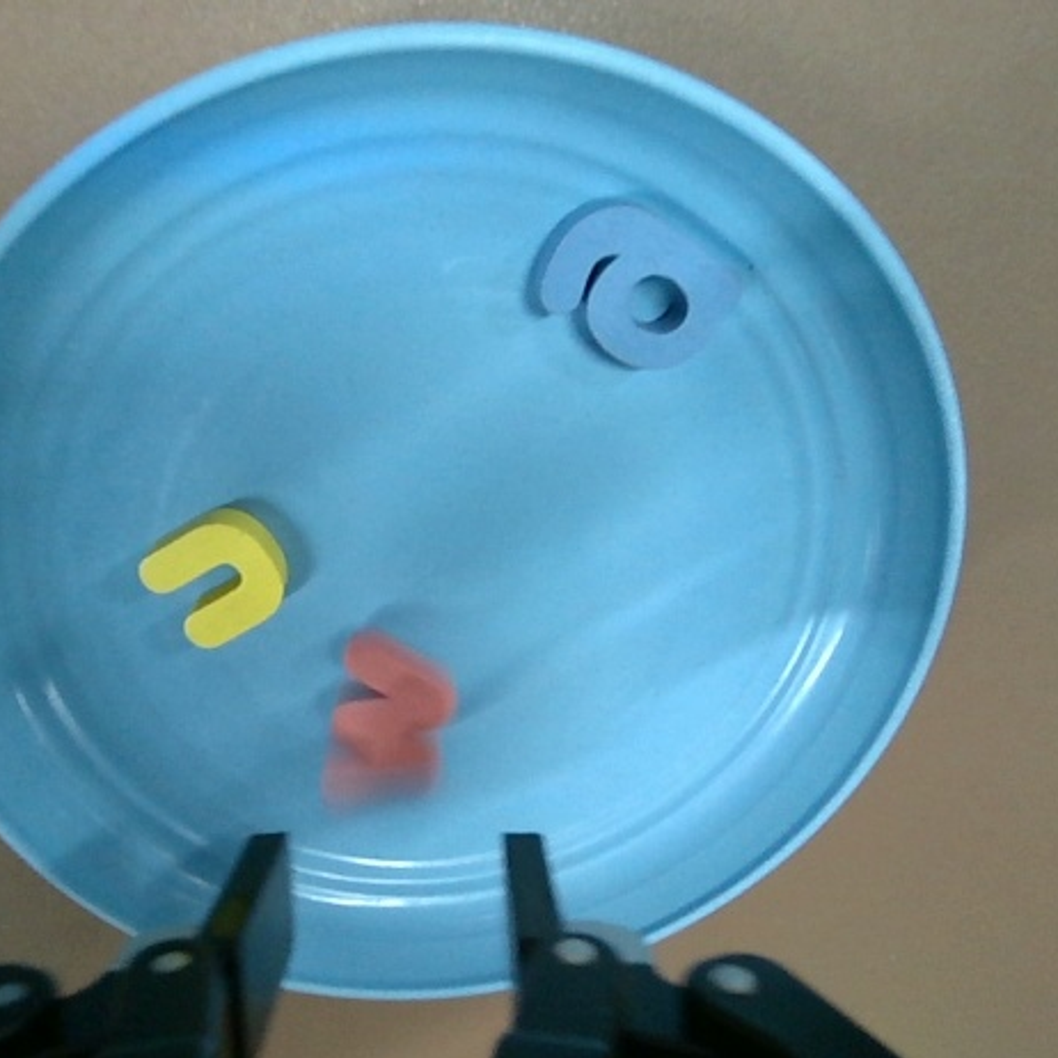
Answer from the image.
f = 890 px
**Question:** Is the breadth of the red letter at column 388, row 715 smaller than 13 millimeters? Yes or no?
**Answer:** no

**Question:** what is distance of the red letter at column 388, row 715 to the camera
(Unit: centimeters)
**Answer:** 19.4 centimeters

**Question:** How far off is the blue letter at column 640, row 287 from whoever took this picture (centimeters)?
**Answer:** 15.9 centimeters

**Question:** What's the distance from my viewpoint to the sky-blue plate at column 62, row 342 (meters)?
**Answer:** 0.147 meters

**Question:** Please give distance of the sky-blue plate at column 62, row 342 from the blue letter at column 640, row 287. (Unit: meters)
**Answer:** 0.100 meters

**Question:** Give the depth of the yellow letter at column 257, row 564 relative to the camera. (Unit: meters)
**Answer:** 0.173 meters

